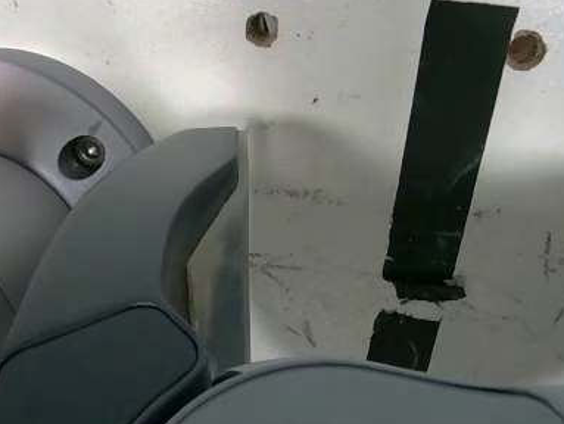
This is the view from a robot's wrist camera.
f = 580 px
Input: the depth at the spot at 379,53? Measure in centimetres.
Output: ~14.3 cm
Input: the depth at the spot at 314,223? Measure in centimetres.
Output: ~16.9 cm
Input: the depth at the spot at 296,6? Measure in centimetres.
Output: ~14.1 cm
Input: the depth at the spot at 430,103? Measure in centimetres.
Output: ~14.7 cm
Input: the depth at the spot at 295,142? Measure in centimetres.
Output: ~15.9 cm
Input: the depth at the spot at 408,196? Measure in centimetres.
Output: ~16.0 cm
